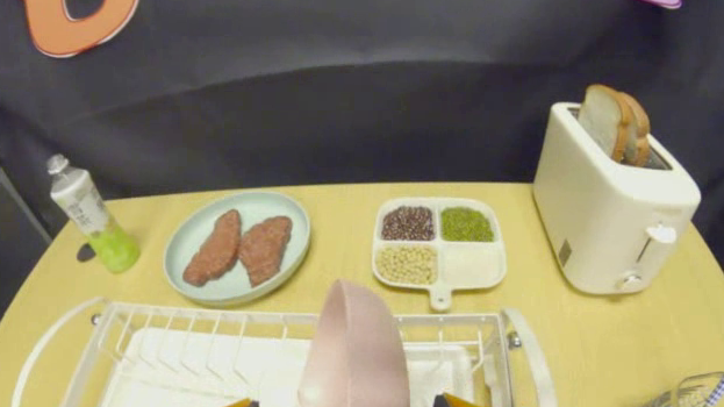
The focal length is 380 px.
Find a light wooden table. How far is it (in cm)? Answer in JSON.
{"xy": [592, 343], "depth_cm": 33.0}
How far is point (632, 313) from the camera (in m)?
0.346
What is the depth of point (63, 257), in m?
0.559
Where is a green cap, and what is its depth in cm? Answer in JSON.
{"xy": [120, 252], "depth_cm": 48.4}
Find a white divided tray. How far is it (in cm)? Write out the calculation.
Pixel: (438, 252)
Endpoints: (371, 254), (506, 254)
Span in the image = 506 - 371 = 135 px
Physical span: about 16.8 cm
Distance from the camera = focal length * physical span / span in the image = 380 * 16.8 / 135 = 47.3 cm
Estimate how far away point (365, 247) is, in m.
0.484
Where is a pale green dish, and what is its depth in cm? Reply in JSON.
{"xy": [237, 247], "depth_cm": 47.3}
